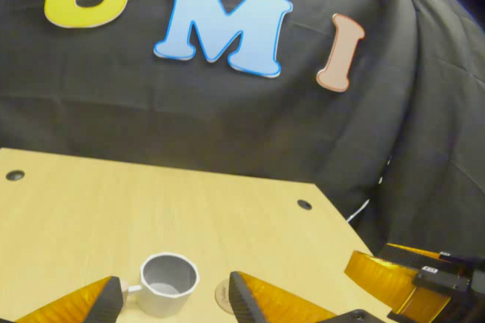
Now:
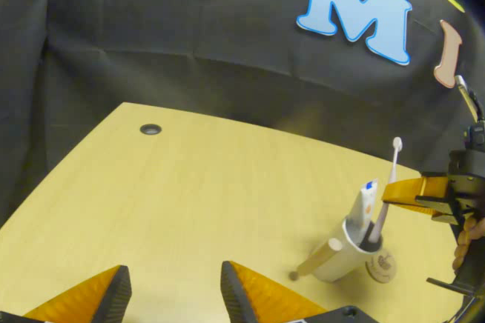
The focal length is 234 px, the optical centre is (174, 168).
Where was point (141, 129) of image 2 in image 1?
[7, 176]
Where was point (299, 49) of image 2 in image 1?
[157, 79]
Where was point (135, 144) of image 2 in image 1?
[0, 192]
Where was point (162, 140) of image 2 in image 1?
[25, 185]
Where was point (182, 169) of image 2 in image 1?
[26, 212]
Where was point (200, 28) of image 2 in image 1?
[63, 70]
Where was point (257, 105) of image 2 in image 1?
[119, 141]
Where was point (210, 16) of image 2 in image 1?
[72, 57]
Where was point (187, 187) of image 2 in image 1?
[25, 229]
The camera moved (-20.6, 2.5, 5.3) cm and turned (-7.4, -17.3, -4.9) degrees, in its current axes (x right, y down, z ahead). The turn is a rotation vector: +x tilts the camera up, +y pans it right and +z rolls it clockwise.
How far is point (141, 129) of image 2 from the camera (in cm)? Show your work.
Match in image 1: (7, 176)
Lens distortion: too large to triangulate
Depth by eye ≈ 60.2 cm
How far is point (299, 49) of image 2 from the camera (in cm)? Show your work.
Match in image 1: (157, 79)
Lens distortion: too large to triangulate
Depth by eye ≈ 54.2 cm
